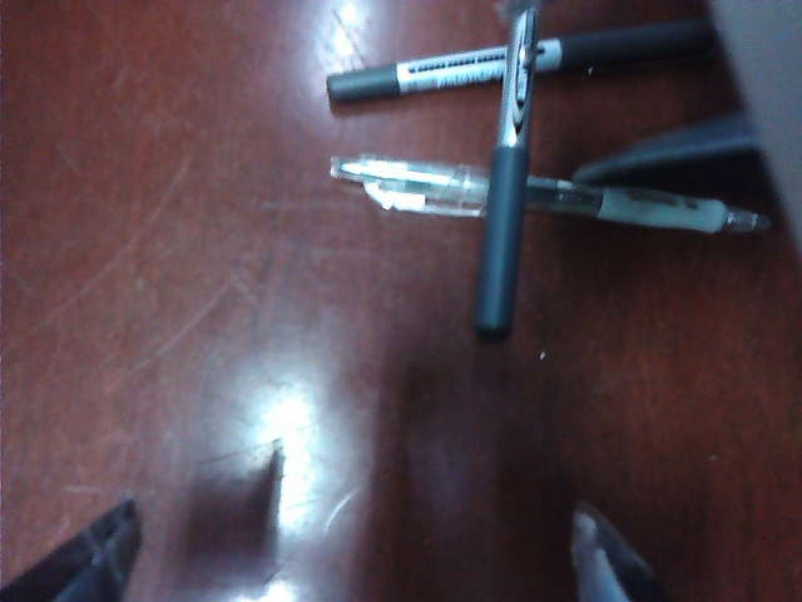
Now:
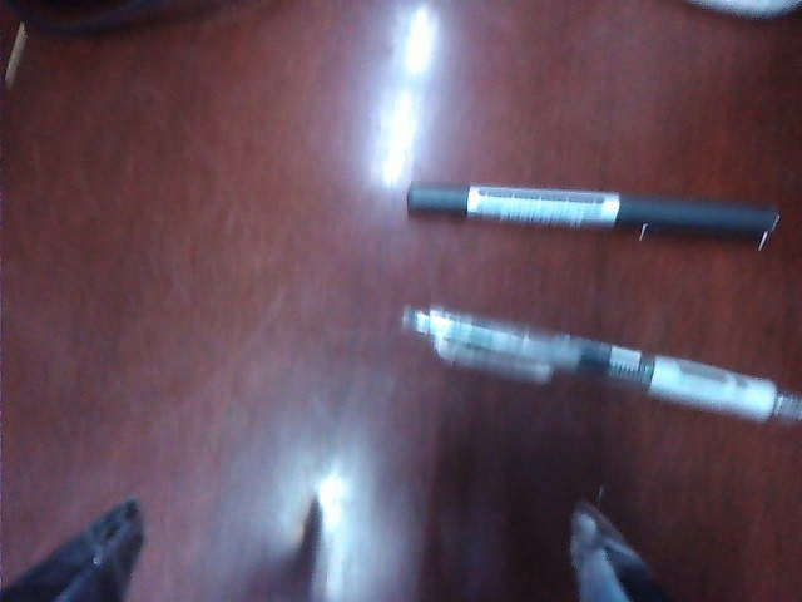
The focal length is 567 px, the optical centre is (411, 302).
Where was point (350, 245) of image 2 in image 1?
[263, 103]
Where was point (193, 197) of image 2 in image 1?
[75, 52]
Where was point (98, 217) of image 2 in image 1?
out of view
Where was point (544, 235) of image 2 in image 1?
[482, 88]
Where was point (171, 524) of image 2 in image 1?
[80, 415]
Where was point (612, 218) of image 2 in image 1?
[556, 61]
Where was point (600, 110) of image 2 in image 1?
out of view
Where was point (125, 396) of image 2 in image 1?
[15, 282]
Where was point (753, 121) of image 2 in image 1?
out of view
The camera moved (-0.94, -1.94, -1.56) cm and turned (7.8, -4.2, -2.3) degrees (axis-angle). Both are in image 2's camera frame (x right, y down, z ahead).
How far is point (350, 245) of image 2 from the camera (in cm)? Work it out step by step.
In image 1: (263, 103)
Lens distortion: small
With the camera's turn undone = (263, 103) rotated by (-7.8, 4.2, 2.3) degrees = (317, 184)
Shift in y = 184 − 245 = -61 px
Pixels from centre = 184 − 302 = -118 px
Depth = (focal length × move down − pixels from centre × move ahead) ÷ shift = (567 × (-1.94) − (-118) × (-1.56)) ÷ (-61) = (-1099.98 − 184.08) ÷ (-61) = -1284.06 ÷ (-61) = 21.1 cm
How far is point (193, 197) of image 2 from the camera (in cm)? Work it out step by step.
In image 1: (75, 52)
Lens distortion: small
With the camera's turn undone = (75, 52) rotated by (-7.8, 4.2, 2.3) degrees = (151, 136)
Shift in y = 136 − 197 = -61 px
Pixels from centre = 136 − 302 = -166 px
Depth = (focal length × move down − pixels from centre × move ahead) ÷ shift = (567 × (-1.94) − (-166) × (-1.56)) ÷ (-61) = (-1099.98 − 258.96) ÷ (-61) = -1358.94 ÷ (-61) = 22.3 cm
